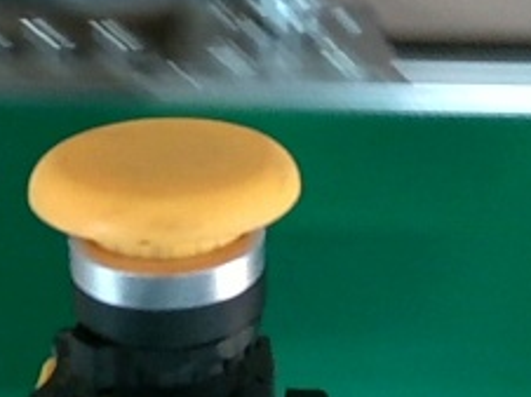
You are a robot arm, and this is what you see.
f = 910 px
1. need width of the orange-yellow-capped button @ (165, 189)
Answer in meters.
~0.04 meters
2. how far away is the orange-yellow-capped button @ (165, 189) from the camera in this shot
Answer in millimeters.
~120 millimeters
